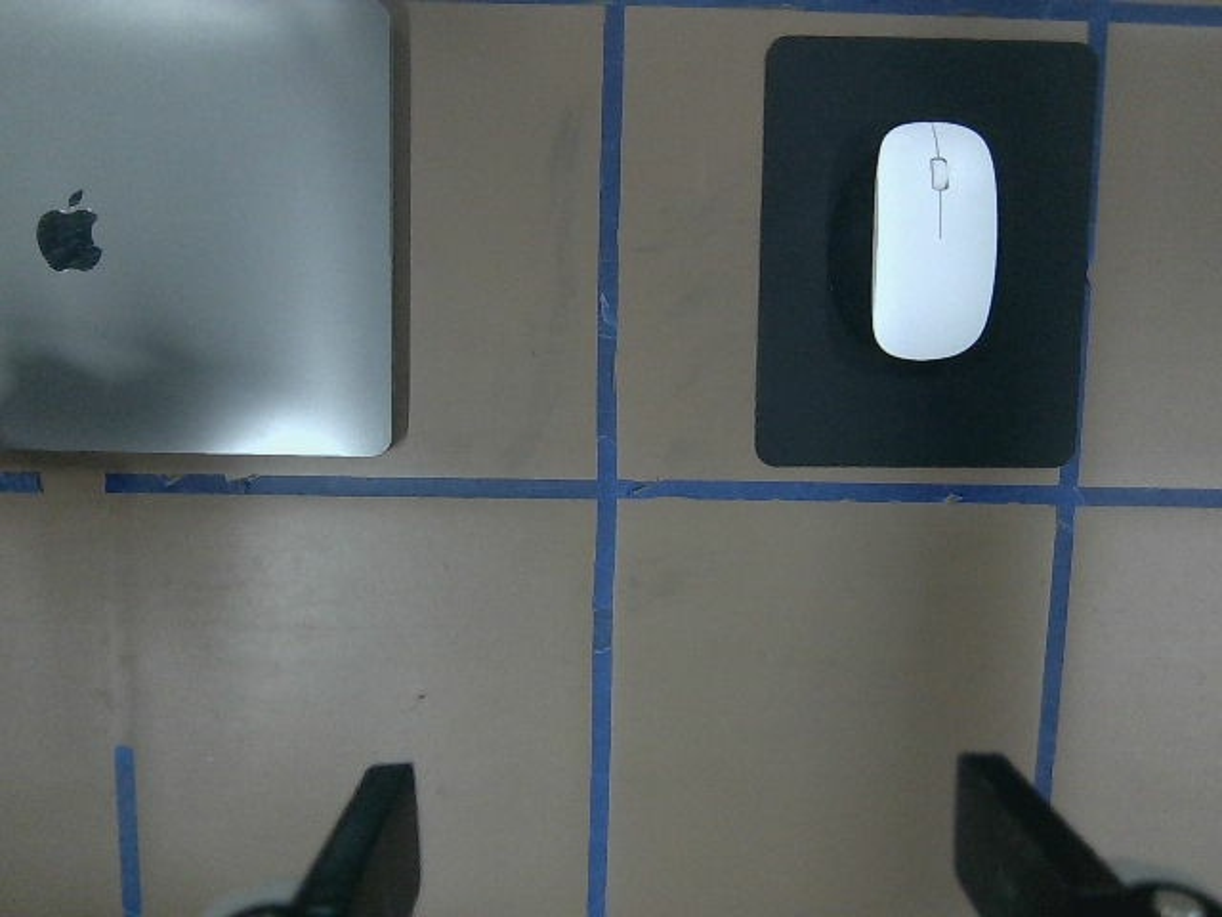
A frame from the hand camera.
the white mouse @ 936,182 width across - 2.2 in
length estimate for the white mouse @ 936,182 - 4.3 in
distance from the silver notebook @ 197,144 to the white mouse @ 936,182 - 13.6 in
